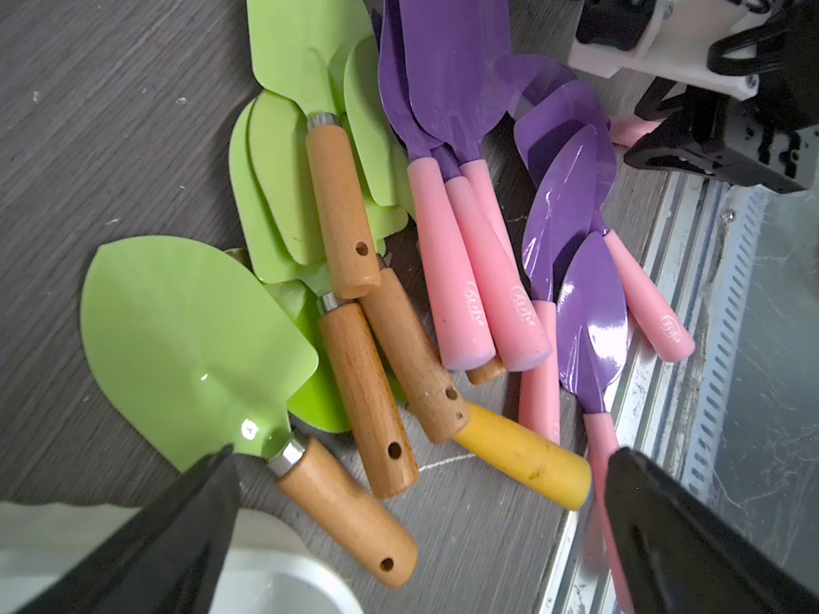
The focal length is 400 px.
Prompt: By the rule that equal-sized things look smaller with distance, which of two equal-sized objects at these positions would seem smallest, the pink handle at pixel (674, 345) or the brown handle at pixel (350, 247)?
Response: the pink handle

Prompt: In an unmirrored copy of the camera image, which side of the pink handle at pixel (674, 345) would the purple shovel at pixel (454, 5) appear on: left or right?
Response: left

Prompt: To make the pink handle at pixel (674, 345)'s bounding box enclose the purple shovel at pixel (454, 5) as well, do you extend it on the right or left side?
Response: left

